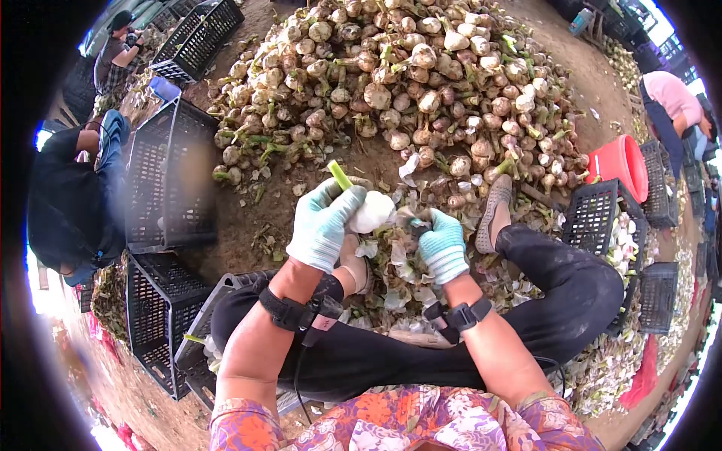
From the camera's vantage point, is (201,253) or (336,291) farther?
(201,253)

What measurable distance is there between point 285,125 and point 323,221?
1.478ft

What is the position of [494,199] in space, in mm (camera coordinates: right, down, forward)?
(293, -87, 555)

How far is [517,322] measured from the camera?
0.315m

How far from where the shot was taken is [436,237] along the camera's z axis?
0.308 m

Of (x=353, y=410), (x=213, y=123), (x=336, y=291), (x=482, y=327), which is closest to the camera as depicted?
(x=353, y=410)

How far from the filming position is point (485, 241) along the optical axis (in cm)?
56.0

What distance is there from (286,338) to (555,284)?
18.14 inches

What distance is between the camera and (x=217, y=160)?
0.591 meters

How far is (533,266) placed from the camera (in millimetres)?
405

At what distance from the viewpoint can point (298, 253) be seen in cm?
22.7

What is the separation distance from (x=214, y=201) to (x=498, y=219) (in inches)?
32.50

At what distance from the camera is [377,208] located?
263 millimetres

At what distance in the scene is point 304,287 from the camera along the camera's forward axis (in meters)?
0.245

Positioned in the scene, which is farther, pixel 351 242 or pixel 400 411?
pixel 351 242

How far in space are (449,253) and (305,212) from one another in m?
0.191

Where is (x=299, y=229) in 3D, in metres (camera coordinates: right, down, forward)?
(-0.088, -0.003, 0.236)

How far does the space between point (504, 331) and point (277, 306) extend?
11.01 inches

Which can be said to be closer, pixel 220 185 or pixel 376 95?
pixel 376 95

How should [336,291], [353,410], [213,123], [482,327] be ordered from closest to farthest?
1. [353,410]
2. [482,327]
3. [336,291]
4. [213,123]

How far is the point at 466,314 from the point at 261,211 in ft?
1.932

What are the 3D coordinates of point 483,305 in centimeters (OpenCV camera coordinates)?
(13.3, 9.5, 27.2)

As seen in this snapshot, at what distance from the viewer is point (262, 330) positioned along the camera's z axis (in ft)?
0.706
